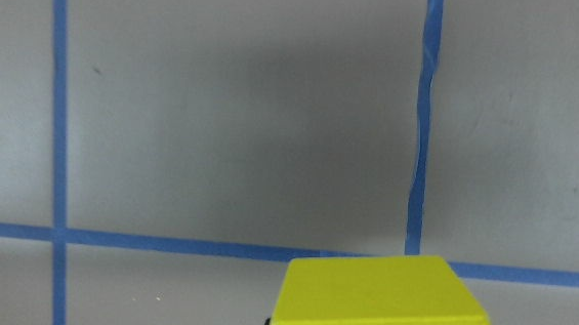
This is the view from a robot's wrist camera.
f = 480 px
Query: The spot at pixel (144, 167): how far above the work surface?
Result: 0.0 centimetres
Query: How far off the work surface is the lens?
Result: 31.0 centimetres
